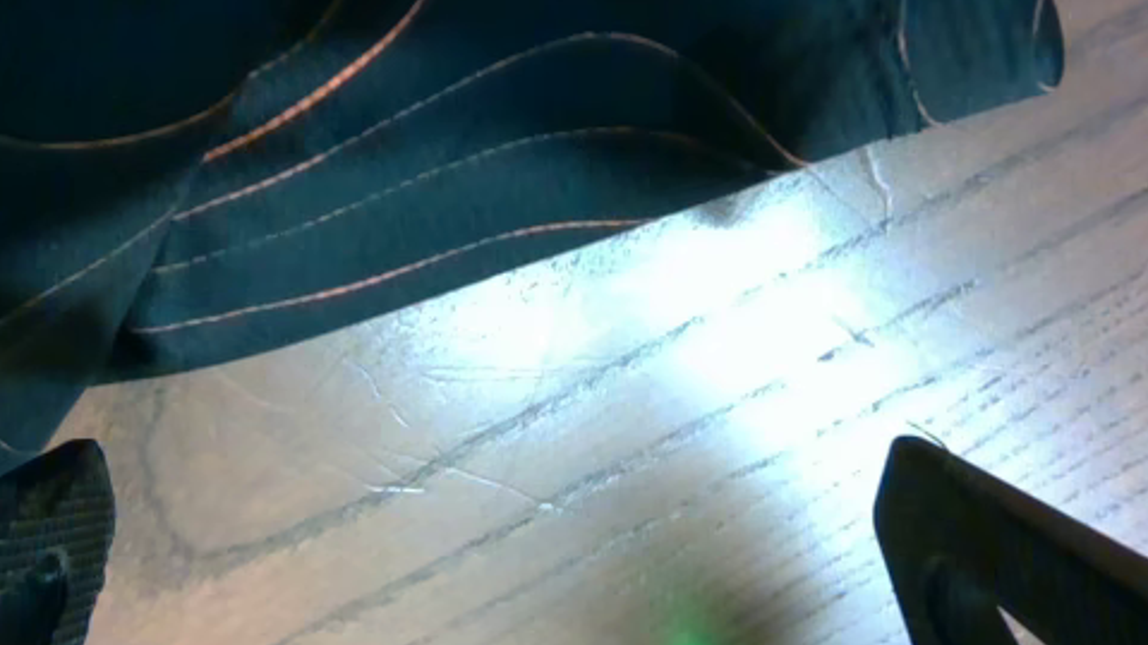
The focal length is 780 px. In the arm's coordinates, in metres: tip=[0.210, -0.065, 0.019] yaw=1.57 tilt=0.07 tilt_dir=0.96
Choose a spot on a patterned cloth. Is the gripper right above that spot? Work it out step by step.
Patterned cloth: at (212, 65)
Where the gripper would land: (477, 338)
Error right in the picture ≈ -0.029 m
Error up in the picture ≈ 0.051 m
Picture right, in the arm's axes = (cos(yaw), sin(yaw)) = (cos(1.57), sin(1.57)) = (0.001, 1.000)
Picture up, in the arm's axes = (-sin(yaw), cos(yaw)) = (-1.000, 0.001)
Move = error right * picture right + error up * picture up = -0.029 * (0.001, 1.000) + 0.051 * (-1.000, 0.001) = (-0.051, -0.029) m
Goal = tip + move = (0.210, -0.065) + (-0.051, -0.029) = (0.159, -0.094) m
Distance to move = sqrt((-0.051)^2 + (-0.029)^2) = 0.059 m
Lined up (within 0.02 m)? 0.059 >= 0.02, so no
